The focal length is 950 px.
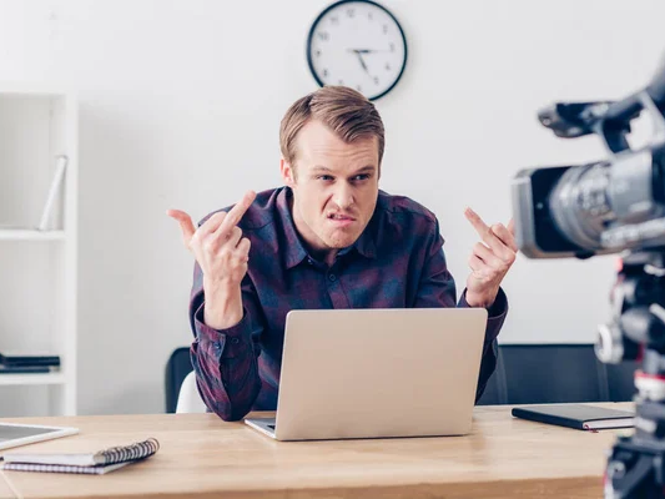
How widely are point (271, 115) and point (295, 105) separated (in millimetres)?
956

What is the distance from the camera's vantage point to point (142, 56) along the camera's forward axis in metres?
2.85

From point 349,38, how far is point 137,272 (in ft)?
3.27

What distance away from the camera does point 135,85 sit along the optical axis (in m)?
2.85

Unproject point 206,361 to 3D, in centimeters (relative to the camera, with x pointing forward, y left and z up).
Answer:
(173, 23, -20)

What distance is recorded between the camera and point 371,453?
1.40 meters

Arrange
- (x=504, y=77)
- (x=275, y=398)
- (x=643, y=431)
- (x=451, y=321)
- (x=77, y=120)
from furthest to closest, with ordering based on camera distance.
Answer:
(x=504, y=77)
(x=77, y=120)
(x=275, y=398)
(x=451, y=321)
(x=643, y=431)

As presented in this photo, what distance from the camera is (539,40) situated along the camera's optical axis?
3.18 m

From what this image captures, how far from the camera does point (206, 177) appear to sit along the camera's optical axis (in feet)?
9.56

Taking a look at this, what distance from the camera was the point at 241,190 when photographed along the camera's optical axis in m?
2.95

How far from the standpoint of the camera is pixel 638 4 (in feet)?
10.7

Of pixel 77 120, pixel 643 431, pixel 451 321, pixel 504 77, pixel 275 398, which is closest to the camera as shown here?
pixel 643 431

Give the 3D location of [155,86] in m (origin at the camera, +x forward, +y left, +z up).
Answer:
(2.87, 0.54, 0.49)

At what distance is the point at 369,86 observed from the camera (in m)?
3.03

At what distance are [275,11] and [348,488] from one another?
205 centimetres

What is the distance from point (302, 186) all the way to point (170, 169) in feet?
3.34

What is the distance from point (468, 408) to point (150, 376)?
1.56 metres

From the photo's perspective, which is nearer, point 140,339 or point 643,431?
point 643,431

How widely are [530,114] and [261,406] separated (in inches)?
64.6

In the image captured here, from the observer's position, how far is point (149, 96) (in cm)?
286

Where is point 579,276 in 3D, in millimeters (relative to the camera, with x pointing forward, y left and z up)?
(3232, -839, -91)

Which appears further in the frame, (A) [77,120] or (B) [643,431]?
(A) [77,120]

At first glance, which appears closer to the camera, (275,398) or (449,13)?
(275,398)
